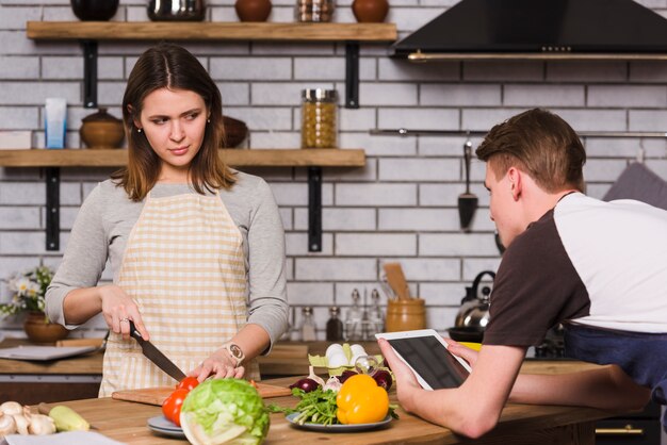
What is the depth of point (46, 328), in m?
4.145
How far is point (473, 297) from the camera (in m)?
4.070
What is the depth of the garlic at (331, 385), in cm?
222.0
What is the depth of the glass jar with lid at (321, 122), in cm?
421.9
